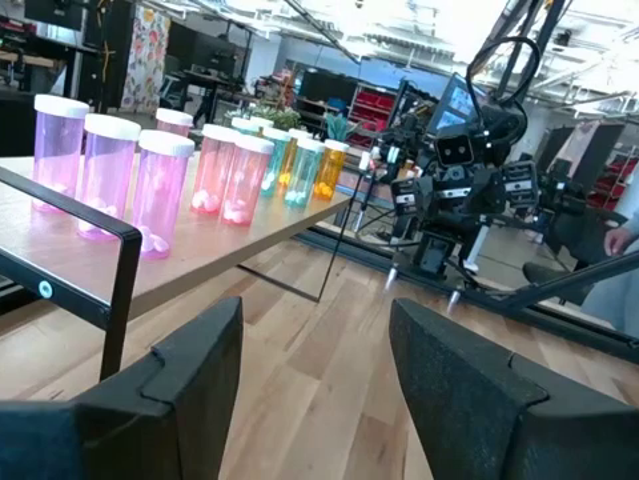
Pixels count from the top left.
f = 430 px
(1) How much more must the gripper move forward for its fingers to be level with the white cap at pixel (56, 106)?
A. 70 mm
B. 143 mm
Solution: B
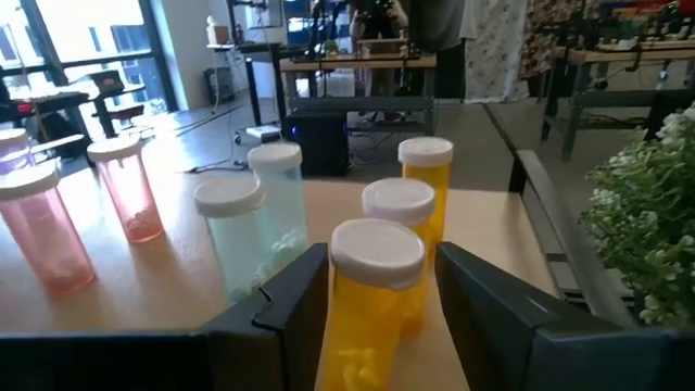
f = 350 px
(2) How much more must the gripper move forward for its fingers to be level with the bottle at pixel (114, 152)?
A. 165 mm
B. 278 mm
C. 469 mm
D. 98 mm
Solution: D
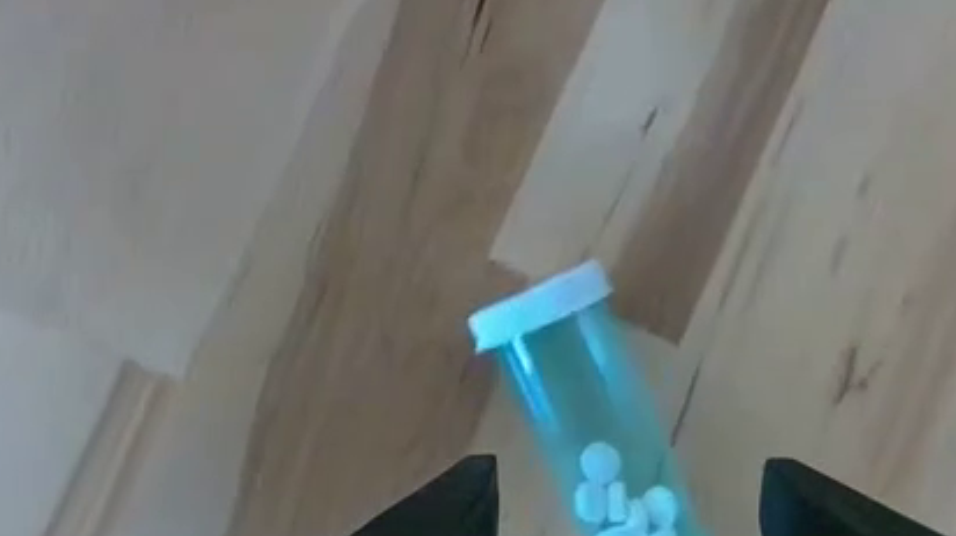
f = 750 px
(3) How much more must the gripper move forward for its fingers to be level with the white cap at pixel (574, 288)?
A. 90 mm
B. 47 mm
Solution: B
